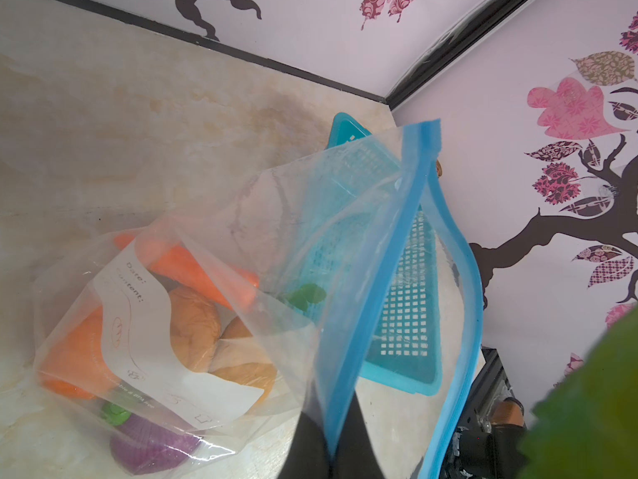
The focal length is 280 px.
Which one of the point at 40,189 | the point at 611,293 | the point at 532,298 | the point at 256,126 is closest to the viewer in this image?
the point at 40,189

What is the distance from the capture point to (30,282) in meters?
0.253

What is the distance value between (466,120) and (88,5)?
2.536ft

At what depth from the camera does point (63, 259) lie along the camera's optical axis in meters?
0.269

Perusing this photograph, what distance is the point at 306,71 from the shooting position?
2.044ft

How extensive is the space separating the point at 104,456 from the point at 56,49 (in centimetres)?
39.1

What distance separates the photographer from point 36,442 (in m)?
0.232

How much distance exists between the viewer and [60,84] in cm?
30.7

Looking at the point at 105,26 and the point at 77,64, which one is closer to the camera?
the point at 77,64

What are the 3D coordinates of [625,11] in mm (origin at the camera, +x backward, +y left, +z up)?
(-489, -581, 403)

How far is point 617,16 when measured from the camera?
1.630ft

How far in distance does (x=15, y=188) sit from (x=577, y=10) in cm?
93.9

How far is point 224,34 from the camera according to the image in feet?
1.570

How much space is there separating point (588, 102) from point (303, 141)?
591 millimetres

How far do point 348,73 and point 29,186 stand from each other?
637 mm

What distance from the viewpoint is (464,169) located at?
0.734 metres

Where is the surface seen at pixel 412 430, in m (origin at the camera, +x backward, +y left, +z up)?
(-0.480, -0.158, -0.299)

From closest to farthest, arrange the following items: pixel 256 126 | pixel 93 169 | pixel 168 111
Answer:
pixel 93 169
pixel 168 111
pixel 256 126

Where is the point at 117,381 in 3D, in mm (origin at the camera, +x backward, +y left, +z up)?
(-223, 153, -101)

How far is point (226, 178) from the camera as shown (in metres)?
0.401

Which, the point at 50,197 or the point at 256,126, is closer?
the point at 50,197

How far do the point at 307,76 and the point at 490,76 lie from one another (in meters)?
0.452

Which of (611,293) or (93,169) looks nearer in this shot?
(93,169)
